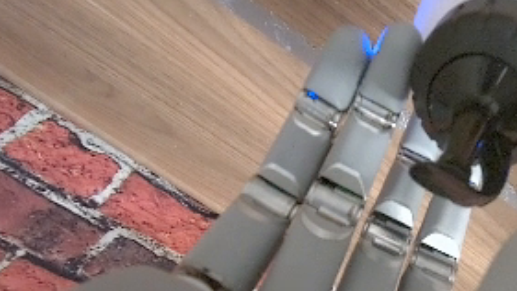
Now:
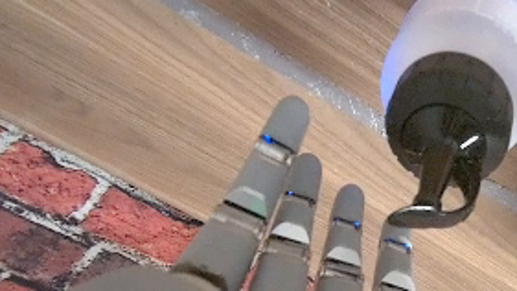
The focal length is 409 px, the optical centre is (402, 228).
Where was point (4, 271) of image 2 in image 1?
[20, 249]
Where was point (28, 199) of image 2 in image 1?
[51, 179]
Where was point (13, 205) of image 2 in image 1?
[36, 183]
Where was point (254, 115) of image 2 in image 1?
[280, 107]
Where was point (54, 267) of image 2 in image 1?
[69, 249]
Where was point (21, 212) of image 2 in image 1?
[42, 191]
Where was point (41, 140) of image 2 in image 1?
[69, 121]
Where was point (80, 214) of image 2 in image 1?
[100, 198]
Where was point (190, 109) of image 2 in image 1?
[217, 99]
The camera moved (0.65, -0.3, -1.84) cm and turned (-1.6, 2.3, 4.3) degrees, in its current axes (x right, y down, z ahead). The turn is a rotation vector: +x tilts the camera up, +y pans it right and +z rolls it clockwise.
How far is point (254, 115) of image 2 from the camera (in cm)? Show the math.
In image 1: (280, 107)
Lens distortion: small, but non-square pixels can throw off triangulation
Estimated depth ≈ 36.8 cm
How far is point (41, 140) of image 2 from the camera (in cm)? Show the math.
In image 1: (69, 121)
Lens distortion: small, but non-square pixels can throw off triangulation
Estimated depth ≈ 46.3 cm
